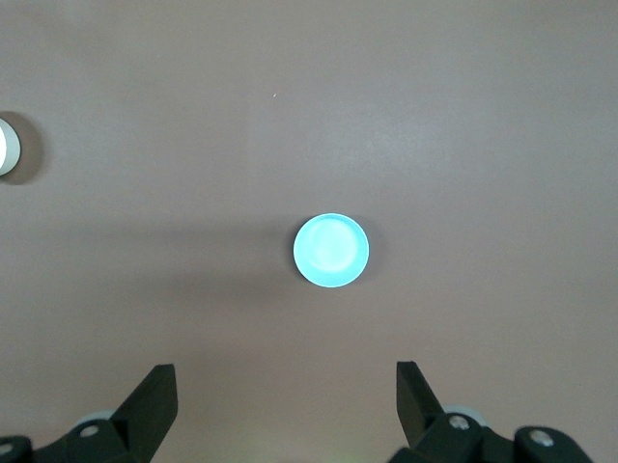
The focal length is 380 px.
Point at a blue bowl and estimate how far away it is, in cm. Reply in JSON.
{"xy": [331, 245], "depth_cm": 63.1}
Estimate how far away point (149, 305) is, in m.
0.663
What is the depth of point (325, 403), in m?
0.687
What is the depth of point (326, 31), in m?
0.580
